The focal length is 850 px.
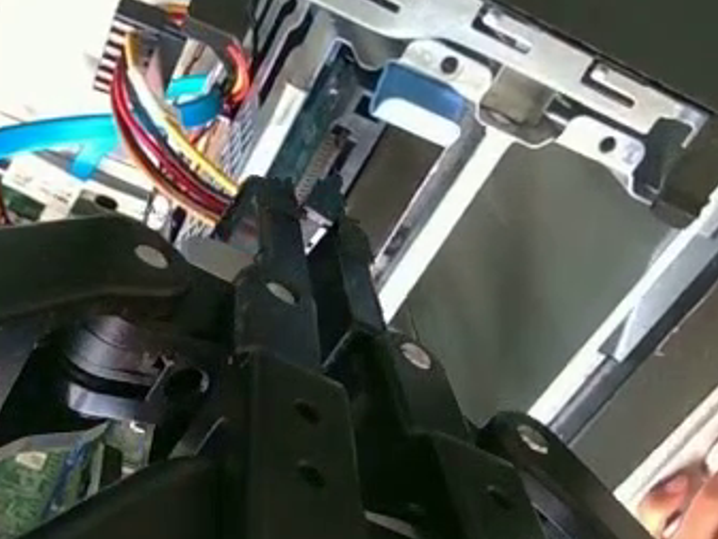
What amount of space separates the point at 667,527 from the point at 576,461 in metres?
0.364

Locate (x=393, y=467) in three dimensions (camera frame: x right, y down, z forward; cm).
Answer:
(0.4, 2.5, 10.7)

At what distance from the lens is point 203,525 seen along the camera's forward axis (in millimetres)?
77

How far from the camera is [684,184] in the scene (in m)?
0.165

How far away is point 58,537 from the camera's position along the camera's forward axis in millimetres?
67

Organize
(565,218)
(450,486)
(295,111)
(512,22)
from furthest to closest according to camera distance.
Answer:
(565,218), (295,111), (512,22), (450,486)

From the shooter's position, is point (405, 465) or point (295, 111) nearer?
point (405, 465)

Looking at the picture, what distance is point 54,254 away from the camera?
97mm

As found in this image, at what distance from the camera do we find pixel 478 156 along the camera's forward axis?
0.566ft

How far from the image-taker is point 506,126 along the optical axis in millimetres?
172

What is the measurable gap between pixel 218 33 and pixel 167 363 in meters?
0.059

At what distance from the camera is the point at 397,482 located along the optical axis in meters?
0.107

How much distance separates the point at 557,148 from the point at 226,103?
0.103 meters

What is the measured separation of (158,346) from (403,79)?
0.075 meters

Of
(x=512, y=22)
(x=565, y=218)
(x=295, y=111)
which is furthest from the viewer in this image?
(x=565, y=218)

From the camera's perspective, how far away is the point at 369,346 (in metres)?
0.131

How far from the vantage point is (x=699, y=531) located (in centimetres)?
42.3

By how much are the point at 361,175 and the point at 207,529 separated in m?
0.105

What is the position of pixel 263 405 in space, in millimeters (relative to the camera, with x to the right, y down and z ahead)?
(-10, 14, 88)

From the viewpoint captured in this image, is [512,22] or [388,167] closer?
[512,22]

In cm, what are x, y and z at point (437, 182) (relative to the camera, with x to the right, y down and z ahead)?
(1.5, -1.8, 17.7)

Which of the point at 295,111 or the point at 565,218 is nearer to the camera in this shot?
the point at 295,111

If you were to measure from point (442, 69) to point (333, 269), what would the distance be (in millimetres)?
43
